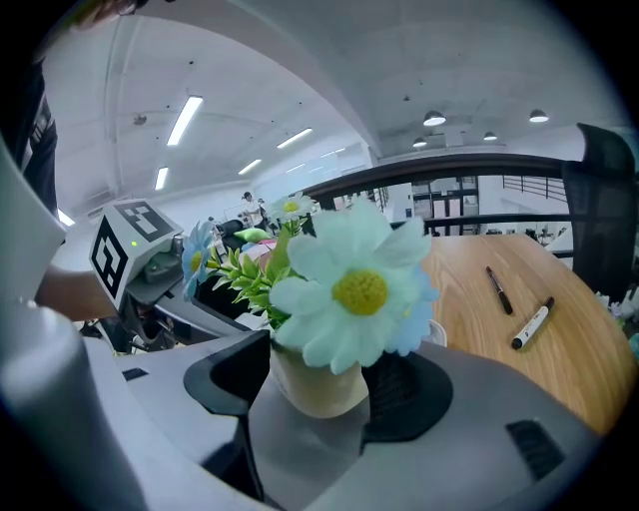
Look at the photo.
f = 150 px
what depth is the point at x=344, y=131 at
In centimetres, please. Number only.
376.9

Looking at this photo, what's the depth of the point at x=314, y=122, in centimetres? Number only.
373.6

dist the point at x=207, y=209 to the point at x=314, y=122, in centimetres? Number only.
474.0

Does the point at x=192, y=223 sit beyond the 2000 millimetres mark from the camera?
yep

